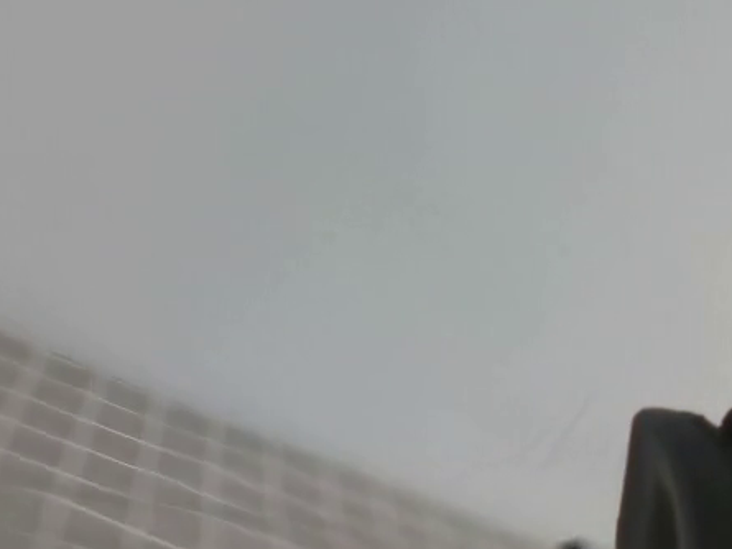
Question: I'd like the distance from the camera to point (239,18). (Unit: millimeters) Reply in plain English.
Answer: Along the camera's viewing axis, point (239,18) is 655 millimeters out.

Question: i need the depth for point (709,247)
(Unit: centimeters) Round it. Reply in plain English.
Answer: Relative to the camera, point (709,247) sits at a depth of 77 centimeters.

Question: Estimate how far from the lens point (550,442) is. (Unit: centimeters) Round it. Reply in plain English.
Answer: In this image, the depth of point (550,442) is roughly 84 centimeters.

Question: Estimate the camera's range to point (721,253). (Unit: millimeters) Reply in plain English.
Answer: The distance from the camera to point (721,253) is 775 millimeters.

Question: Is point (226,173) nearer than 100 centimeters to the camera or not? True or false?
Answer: True

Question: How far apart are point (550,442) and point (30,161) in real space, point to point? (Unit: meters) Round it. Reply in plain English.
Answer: The Euclidean distance from point (550,442) to point (30,161) measures 0.47 meters.

